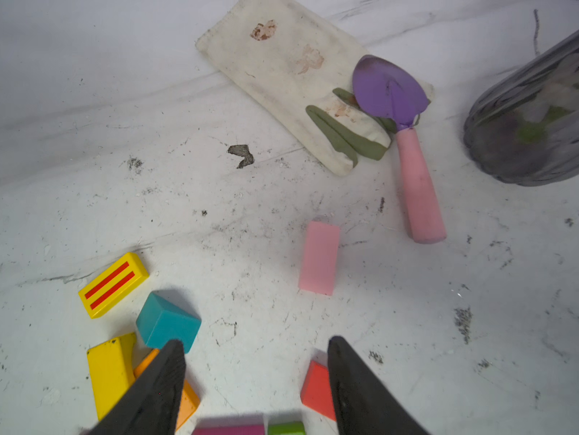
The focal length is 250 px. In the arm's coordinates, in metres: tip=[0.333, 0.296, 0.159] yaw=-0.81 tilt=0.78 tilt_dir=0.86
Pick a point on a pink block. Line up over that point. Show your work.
Pink block: at (318, 268)
Where the gripper would land: (265, 316)
Error right in the image: about 0.049 m
Error up in the image: about 0.040 m
Image right, in the arm's axes = (cos(yaw), sin(yaw)) = (cos(-0.81), sin(-0.81)) = (0.689, -0.724)
Image up, in the arm's axes = (-sin(yaw), cos(yaw)) = (0.724, 0.689)
Move = error right * image right + error up * image up = 0.049 * (0.689, -0.724) + 0.040 * (0.724, 0.689) = (0.063, -0.008) m
New position = tip + move = (0.333, 0.296) + (0.063, -0.008) = (0.396, 0.288) m
Distance to move = sqrt(0.063^2 + (-0.008)^2) = 0.064 m
Lined up before moving (within 0.02 m)? 0.064 >= 0.02, so no
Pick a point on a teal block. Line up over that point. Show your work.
Teal block: at (164, 323)
Where the gripper would land: (265, 316)
Error right in the image: about -0.086 m
Error up in the image: about -0.003 m
Image right, in the arm's axes = (cos(yaw), sin(yaw)) = (cos(-0.81), sin(-0.81)) = (0.689, -0.724)
Image up, in the arm's axes = (-sin(yaw), cos(yaw)) = (0.724, 0.689)
Move = error right * image right + error up * image up = -0.086 * (0.689, -0.724) + (-0.003) * (0.724, 0.689) = (-0.061, 0.060) m
New position = tip + move = (0.333, 0.296) + (-0.061, 0.060) = (0.272, 0.356) m
Distance to move = sqrt((-0.061)^2 + 0.060^2) = 0.086 m
Lined up before moving (within 0.02 m)? 0.086 >= 0.02, so no
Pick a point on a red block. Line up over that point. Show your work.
Red block: at (316, 393)
Where the gripper would land: (265, 316)
Error right in the image: about 0.039 m
Error up in the image: about -0.053 m
Image right, in the arm's axes = (cos(yaw), sin(yaw)) = (cos(-0.81), sin(-0.81)) = (0.689, -0.724)
Image up, in the arm's axes = (-sin(yaw), cos(yaw)) = (0.724, 0.689)
Move = error right * image right + error up * image up = 0.039 * (0.689, -0.724) + (-0.053) * (0.724, 0.689) = (-0.012, -0.065) m
New position = tip + move = (0.333, 0.296) + (-0.012, -0.065) = (0.321, 0.231) m
Distance to move = sqrt((-0.012)^2 + (-0.065)^2) = 0.066 m
Lined up before moving (within 0.02 m)? 0.066 >= 0.02, so no
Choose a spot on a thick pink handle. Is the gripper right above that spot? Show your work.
Thick pink handle: at (427, 225)
Where the gripper would land: (265, 316)
Error right in the image: about 0.145 m
Error up in the image: about 0.071 m
Image right, in the arm's axes = (cos(yaw), sin(yaw)) = (cos(-0.81), sin(-0.81)) = (0.689, -0.724)
Image up, in the arm's axes = (-sin(yaw), cos(yaw)) = (0.724, 0.689)
Move = error right * image right + error up * image up = 0.145 * (0.689, -0.724) + 0.071 * (0.724, 0.689) = (0.151, -0.056) m
New position = tip + move = (0.333, 0.296) + (0.151, -0.056) = (0.484, 0.240) m
Distance to move = sqrt(0.151^2 + (-0.056)^2) = 0.161 m
Lined up (within 0.02 m)? 0.161 >= 0.02, so no
